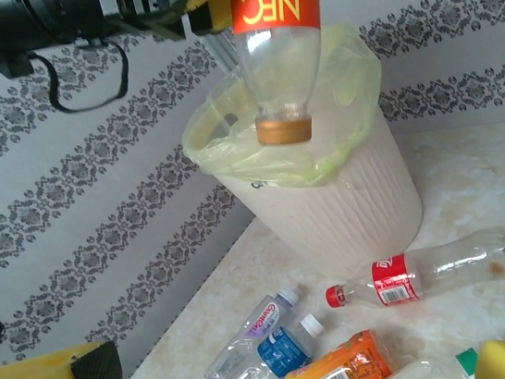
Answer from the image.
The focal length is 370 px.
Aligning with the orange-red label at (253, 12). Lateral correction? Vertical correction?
Left: 2.5 centimetres and up: 9.2 centimetres.
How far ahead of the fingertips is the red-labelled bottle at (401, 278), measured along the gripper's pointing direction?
30.4 centimetres.
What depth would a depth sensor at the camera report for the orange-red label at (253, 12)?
21.7 centimetres.
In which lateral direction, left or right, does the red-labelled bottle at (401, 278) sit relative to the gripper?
Right.
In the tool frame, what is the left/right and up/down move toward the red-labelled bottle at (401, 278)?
Right: 13.1 centimetres and down: 18.6 centimetres.
